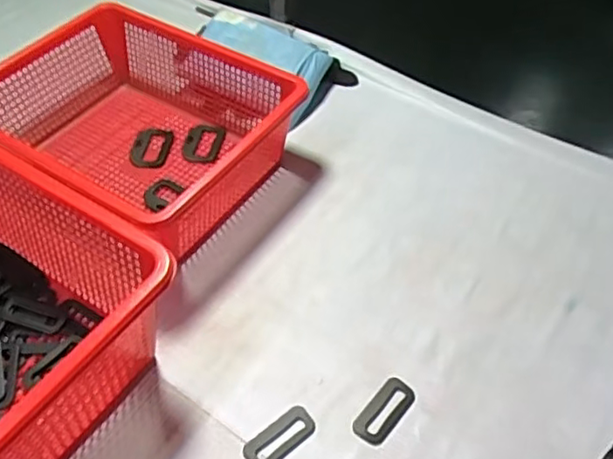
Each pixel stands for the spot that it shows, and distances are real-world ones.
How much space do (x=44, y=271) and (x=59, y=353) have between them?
93 millimetres

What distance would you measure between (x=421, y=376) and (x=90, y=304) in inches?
11.97

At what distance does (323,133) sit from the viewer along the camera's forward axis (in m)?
0.735

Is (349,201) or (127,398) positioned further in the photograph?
(349,201)

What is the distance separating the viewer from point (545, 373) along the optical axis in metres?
0.545

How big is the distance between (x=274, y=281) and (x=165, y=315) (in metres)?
0.106

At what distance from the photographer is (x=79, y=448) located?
50.1 cm

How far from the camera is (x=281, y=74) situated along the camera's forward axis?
65.0 cm

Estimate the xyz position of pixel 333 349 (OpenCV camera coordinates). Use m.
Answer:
(0.023, 0.105, 0.551)

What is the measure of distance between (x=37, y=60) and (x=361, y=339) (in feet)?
1.709

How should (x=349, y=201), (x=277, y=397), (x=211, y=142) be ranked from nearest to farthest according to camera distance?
1. (x=277, y=397)
2. (x=349, y=201)
3. (x=211, y=142)

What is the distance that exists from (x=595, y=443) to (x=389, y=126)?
0.415 metres

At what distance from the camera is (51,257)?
1.942 ft

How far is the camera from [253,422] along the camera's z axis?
51.1 cm

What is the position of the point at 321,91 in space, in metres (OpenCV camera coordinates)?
(0.019, -0.172, 0.781)

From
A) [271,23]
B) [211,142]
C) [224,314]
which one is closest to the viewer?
[224,314]

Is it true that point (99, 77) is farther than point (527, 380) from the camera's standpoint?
Yes

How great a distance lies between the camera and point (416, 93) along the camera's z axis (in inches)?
30.83

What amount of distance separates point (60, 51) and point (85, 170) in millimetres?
156

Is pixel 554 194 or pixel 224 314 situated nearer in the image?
pixel 224 314

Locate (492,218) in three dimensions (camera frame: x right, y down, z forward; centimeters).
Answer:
(19.3, -1.1, 65.3)

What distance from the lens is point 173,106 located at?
2.508ft

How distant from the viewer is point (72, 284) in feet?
1.901
